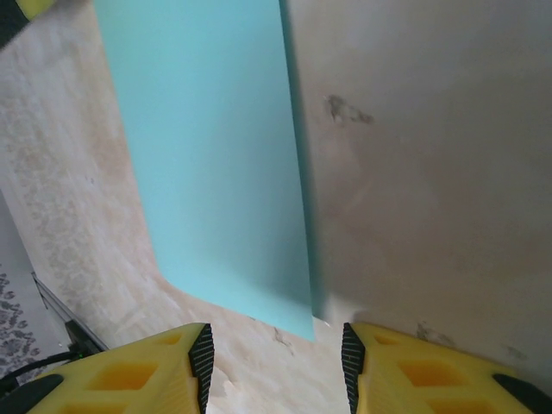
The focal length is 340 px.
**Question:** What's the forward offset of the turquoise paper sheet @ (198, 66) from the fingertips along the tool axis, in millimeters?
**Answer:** Along the tool axis, the turquoise paper sheet @ (198, 66) sits beyond the tool tip by 42 mm.

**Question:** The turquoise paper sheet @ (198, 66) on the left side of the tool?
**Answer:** yes

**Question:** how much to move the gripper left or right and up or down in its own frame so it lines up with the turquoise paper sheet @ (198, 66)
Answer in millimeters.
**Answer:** Aligning the claw with the turquoise paper sheet @ (198, 66) in gripper coordinates takes 24 mm left and 67 mm up.

